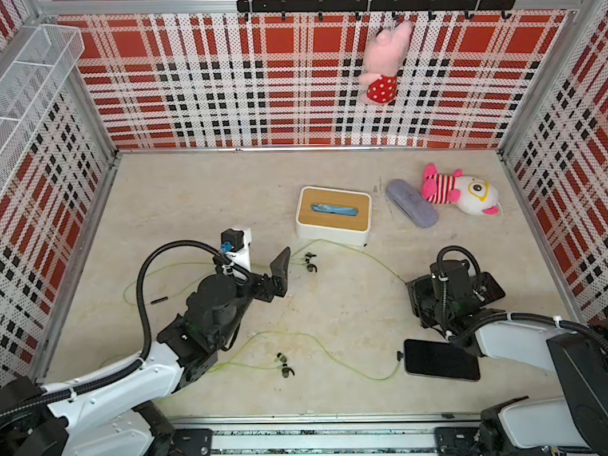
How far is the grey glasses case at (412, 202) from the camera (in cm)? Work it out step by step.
Real size ≈ 17.4 cm
Edge pixels: (389, 179), (435, 226)
Size in pixels = √((435 − 389)² + (226 − 179)²) = 66 px
Focal length ≈ 420 px
Depth = focal length × real size / size in pixels = 420 × 17.4 / 66 = 110.7 cm
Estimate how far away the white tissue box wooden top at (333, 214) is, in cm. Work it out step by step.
Real size ≈ 18.7 cm
Edge pixels: (295, 209), (371, 220)
Size in pixels = √((371 − 295)² + (220 − 209)²) = 77 px
Depth = focal length × real size / size in pixels = 420 × 18.7 / 77 = 102.0 cm
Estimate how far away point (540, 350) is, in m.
0.528
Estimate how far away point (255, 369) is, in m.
0.848
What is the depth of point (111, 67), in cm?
105.6
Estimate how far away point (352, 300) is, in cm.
93.7
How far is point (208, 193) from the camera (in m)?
1.152
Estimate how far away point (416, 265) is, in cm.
99.8
